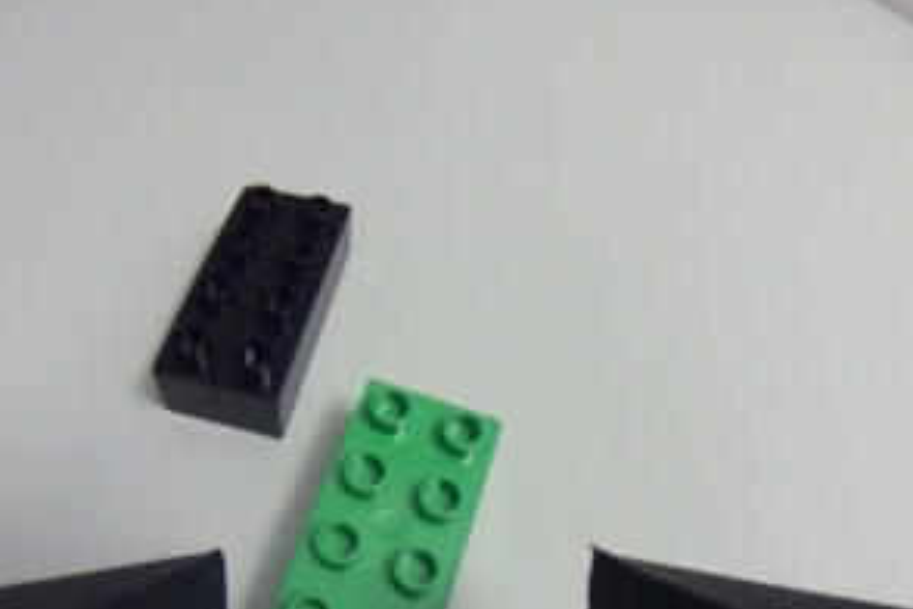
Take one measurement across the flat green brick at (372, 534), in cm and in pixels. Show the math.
Real size ≈ 3.1 cm
Opposite edges: (310, 514), (460, 564)
Size in pixels = √((460 - 310)² + (564 - 514)²) = 158 px
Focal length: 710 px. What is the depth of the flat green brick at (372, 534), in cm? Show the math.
Depth = focal length × real size / size in pixels = 710 × 3.1 / 158 = 13.9 cm
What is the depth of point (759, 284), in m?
0.213
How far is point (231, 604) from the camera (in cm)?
14.5
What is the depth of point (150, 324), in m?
0.181
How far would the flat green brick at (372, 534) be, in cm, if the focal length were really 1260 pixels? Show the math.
Depth = focal length × real size / size in pixels = 1260 × 3.1 / 158 = 24.7 cm
